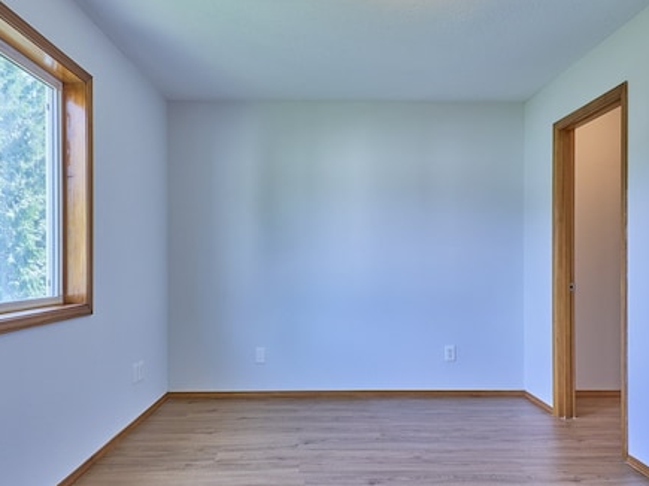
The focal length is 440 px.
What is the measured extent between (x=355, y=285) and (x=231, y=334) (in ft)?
3.57

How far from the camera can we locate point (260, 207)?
358 cm

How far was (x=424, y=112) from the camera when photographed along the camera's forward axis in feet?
11.9

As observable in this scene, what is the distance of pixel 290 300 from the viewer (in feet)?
11.7

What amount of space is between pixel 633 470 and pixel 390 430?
4.37 feet

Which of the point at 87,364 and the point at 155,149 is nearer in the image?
the point at 87,364

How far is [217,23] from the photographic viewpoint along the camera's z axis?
239cm

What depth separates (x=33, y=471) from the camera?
6.11ft

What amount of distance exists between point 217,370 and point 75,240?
1646 millimetres

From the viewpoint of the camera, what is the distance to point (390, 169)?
11.8ft

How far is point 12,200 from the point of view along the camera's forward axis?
2.01 meters

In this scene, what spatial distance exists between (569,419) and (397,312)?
1414 mm

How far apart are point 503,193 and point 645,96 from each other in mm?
1399

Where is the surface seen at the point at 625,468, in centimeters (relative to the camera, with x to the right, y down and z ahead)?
(161, 121, 228)

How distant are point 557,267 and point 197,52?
281cm

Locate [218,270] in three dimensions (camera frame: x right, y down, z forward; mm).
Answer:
(-862, 231, 3568)

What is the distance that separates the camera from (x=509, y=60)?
111 inches

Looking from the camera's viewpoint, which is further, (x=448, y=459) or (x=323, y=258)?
(x=323, y=258)

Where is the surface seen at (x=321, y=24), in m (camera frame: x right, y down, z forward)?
(-0.01, -1.16, 2.38)

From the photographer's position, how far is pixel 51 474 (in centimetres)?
198

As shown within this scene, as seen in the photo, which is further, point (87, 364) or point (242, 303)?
point (242, 303)
